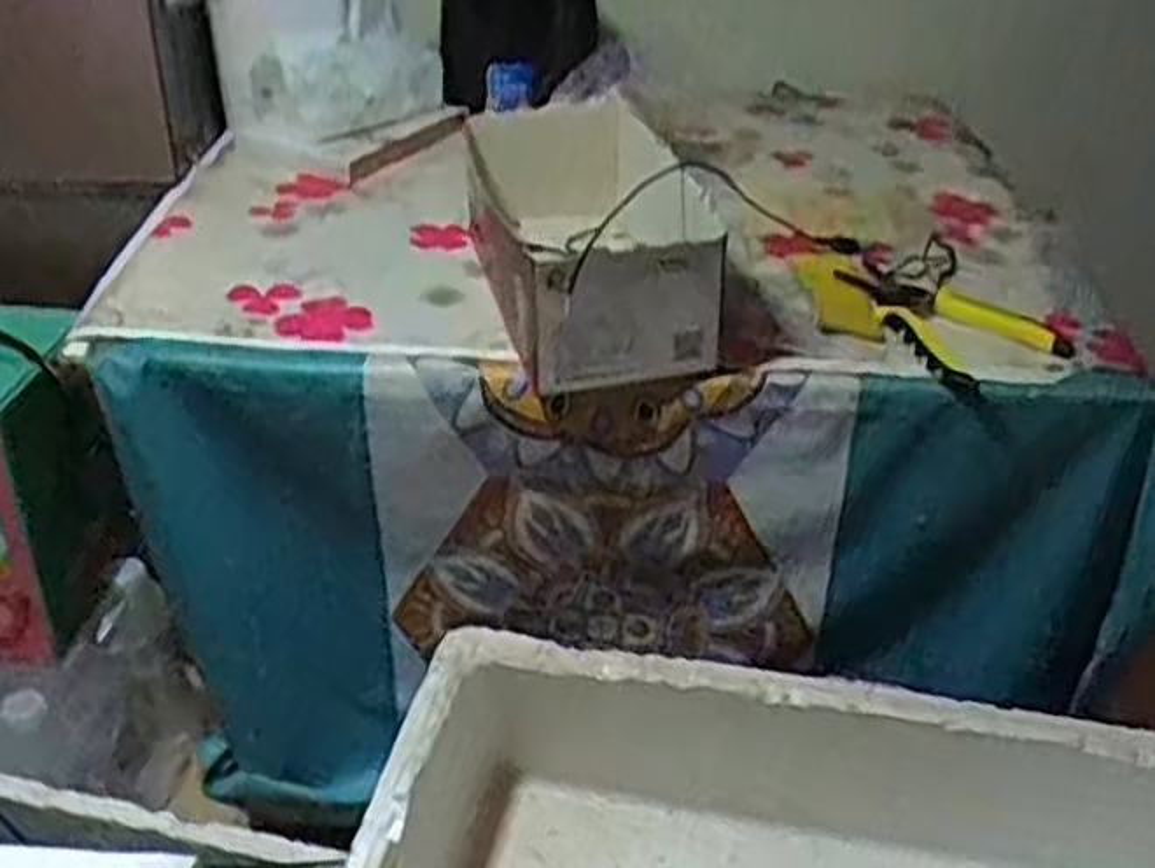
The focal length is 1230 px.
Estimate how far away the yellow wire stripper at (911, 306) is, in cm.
86.3
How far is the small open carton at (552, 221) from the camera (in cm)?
85.2
